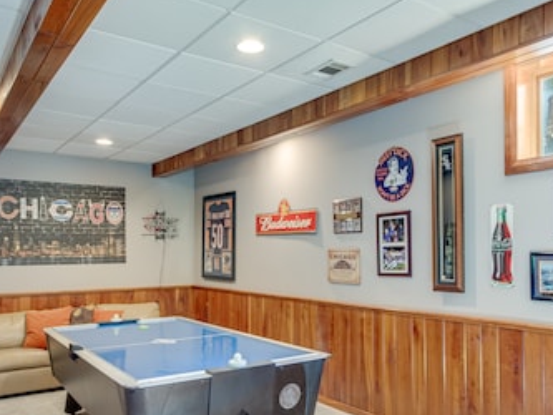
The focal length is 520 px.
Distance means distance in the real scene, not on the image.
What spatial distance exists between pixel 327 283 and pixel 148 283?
10.5 feet

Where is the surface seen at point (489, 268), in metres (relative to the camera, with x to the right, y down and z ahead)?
(1.42, 0.41, 3.34)

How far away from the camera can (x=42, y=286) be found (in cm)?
648

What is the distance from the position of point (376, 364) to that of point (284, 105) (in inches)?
92.7

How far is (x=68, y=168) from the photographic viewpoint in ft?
22.1

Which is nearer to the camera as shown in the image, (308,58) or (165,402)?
(165,402)

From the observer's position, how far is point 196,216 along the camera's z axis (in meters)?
7.41

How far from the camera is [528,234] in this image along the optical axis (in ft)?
10.3

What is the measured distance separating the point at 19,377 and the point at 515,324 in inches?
181

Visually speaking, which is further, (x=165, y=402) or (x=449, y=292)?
(x=449, y=292)

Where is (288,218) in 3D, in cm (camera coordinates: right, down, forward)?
(13, 12, 536)

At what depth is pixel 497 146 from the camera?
336 centimetres

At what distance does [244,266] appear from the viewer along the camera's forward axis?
20.3 feet

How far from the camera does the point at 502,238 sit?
10.7ft

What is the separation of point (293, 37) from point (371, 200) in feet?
5.54

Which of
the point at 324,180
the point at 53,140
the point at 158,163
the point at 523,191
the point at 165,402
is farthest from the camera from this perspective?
the point at 158,163

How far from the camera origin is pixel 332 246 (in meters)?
4.79

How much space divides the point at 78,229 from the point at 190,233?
4.75 feet

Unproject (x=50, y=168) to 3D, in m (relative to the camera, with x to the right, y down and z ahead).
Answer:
(-2.72, -0.45, 6.64)

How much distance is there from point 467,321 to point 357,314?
46.0 inches

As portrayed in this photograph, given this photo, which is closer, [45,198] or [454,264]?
[454,264]

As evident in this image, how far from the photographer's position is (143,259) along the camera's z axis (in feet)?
23.4

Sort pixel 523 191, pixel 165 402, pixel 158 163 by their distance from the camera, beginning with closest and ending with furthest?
pixel 165 402 → pixel 523 191 → pixel 158 163
